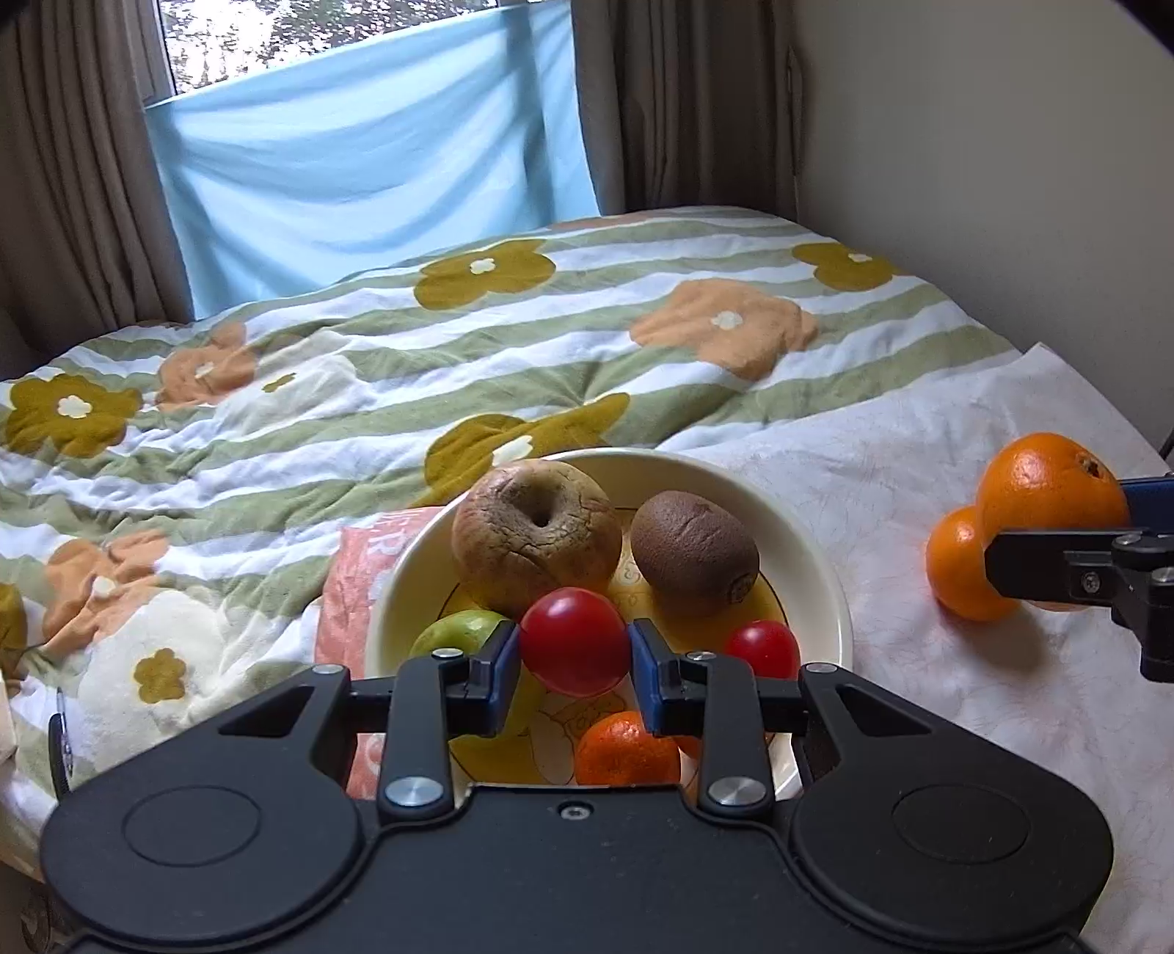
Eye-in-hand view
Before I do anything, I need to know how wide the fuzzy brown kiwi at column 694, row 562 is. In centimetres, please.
Probably around 5.0 centimetres.
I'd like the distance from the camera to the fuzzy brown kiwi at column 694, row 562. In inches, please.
Roughly 8.8 inches.
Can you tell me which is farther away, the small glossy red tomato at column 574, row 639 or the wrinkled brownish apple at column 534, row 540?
The wrinkled brownish apple is more distant.
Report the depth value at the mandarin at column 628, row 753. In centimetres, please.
Looks like 17.1 centimetres.
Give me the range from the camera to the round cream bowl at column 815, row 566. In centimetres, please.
Estimated at 22.0 centimetres.
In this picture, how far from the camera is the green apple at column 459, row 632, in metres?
Depth: 0.190 metres.
